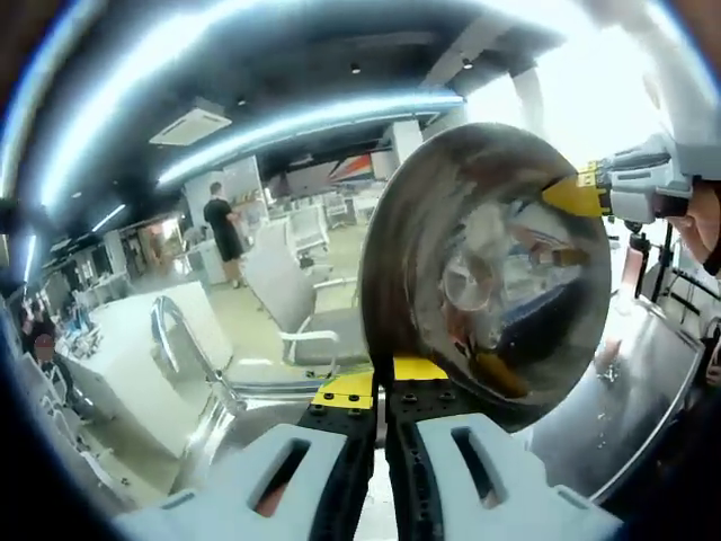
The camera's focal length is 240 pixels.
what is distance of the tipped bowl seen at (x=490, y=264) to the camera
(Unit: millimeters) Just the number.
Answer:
132
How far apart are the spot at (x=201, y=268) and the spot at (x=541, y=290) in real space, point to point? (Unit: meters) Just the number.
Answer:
4.70
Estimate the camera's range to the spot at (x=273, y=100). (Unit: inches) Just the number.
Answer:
106
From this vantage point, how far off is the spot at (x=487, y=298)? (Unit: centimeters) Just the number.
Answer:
13
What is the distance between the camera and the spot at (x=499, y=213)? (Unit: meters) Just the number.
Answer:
0.13
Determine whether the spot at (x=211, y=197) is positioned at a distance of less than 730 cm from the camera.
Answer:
yes
